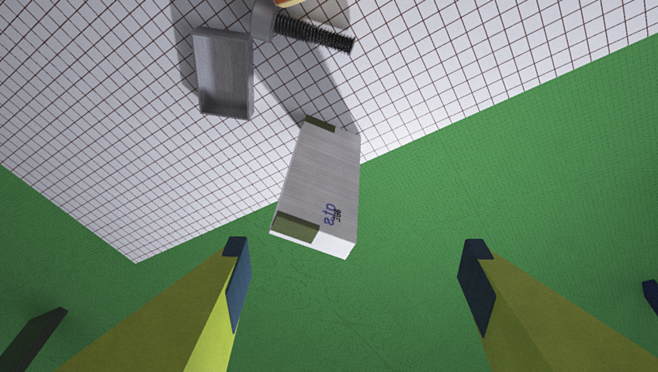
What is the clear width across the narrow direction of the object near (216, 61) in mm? 52 millimeters
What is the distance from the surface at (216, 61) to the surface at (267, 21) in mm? 94 millimeters
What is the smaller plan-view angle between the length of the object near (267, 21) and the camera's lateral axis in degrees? 15°
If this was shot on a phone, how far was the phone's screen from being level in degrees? 39°
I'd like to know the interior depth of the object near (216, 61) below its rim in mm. 20 millimeters
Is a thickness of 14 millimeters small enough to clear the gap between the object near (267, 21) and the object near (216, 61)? no
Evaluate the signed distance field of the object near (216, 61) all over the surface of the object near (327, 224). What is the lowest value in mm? 57 millimeters
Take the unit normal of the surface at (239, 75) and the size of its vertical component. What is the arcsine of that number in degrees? 90°
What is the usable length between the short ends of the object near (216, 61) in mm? 85 millimeters
